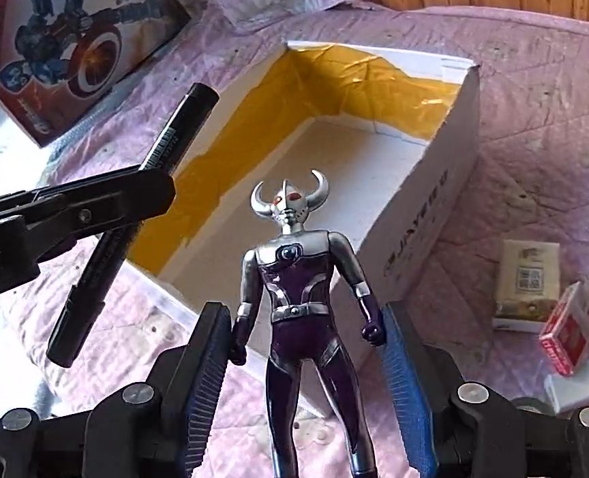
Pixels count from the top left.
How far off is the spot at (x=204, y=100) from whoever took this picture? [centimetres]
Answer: Roughly 16.4 centimetres from the viewpoint.
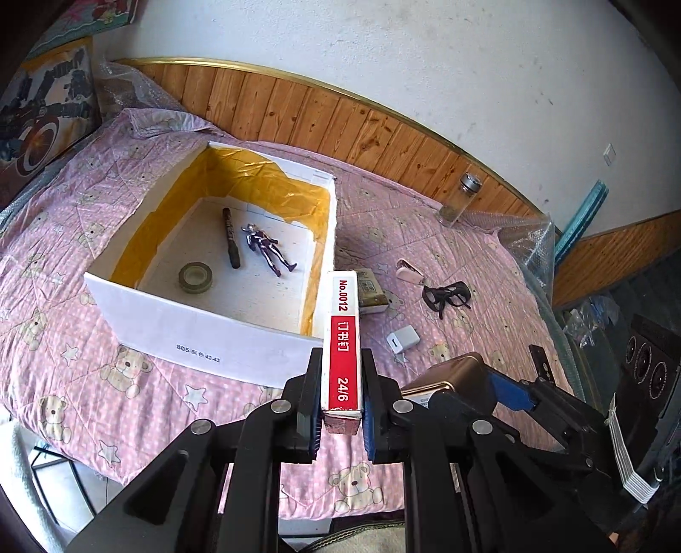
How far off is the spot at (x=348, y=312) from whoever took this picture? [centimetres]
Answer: Roughly 10.7 centimetres from the viewpoint.
